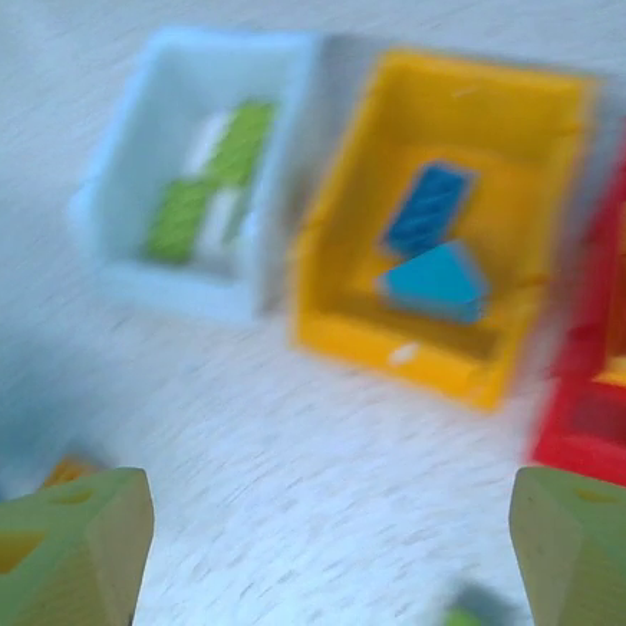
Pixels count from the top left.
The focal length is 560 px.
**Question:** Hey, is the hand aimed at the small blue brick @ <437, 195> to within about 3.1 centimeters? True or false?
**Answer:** False

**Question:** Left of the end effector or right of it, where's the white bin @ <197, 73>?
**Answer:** Relative to the gripper, the white bin @ <197, 73> is on the left.

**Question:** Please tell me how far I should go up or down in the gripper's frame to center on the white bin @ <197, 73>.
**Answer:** The up/down offset of the white bin @ <197, 73> from the tool axis, in the gripper's frame, is 3.3 centimeters up.

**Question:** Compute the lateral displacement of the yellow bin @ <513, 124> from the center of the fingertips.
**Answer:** Relative to the jaws, the side-to-side position of the yellow bin @ <513, 124> is 11.1 centimeters right.

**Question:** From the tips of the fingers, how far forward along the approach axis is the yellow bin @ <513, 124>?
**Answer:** For the fingertips to be even with the yellow bin @ <513, 124>, the arm must advance 27.6 centimeters.

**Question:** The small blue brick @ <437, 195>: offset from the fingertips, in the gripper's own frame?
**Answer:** In the gripper frame, the offset from the fingertips to the small blue brick @ <437, 195> is 6.8 centimeters right, 3.1 centimeters down and 26.8 centimeters forward.

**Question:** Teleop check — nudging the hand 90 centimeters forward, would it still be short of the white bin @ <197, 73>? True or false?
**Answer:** False

